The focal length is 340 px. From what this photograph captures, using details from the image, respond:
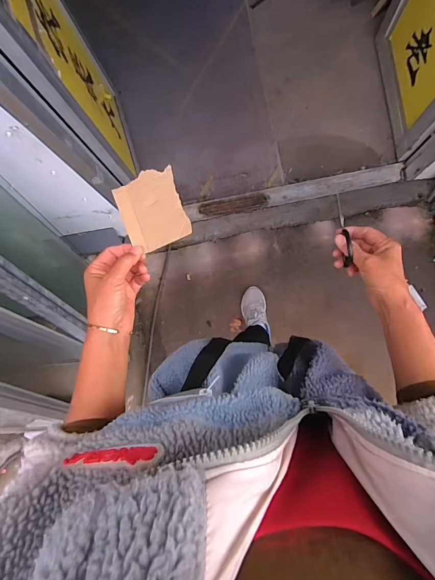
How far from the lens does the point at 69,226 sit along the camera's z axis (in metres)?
1.317

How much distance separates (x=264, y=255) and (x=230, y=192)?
0.319 m

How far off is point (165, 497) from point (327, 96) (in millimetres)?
1707

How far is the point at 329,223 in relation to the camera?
1.495 metres

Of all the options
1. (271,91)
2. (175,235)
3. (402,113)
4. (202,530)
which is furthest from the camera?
(271,91)

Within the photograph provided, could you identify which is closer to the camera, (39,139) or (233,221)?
(39,139)

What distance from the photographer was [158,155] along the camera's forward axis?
5.161ft

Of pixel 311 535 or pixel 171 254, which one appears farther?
pixel 171 254

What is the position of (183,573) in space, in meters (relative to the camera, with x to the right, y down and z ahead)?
(-0.014, 0.120, 0.145)

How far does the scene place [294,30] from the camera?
1.667m

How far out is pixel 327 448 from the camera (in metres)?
0.262

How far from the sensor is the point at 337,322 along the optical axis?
4.808 ft

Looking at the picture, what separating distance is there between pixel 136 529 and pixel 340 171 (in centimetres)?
160.8

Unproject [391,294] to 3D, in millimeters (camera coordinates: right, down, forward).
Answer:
(238, 7, 471)

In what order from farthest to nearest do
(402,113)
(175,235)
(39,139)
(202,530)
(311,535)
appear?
(402,113) → (39,139) → (175,235) → (311,535) → (202,530)

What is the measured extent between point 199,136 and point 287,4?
0.748m

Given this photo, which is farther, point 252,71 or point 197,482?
point 252,71

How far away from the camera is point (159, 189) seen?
46.8cm

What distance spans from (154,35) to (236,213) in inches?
37.63

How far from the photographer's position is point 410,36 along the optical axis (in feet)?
4.100

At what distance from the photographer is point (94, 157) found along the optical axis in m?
0.971

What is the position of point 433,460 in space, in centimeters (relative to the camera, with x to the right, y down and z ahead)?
(11.5, 9.1, 18.4)

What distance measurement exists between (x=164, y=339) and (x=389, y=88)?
1.440 metres
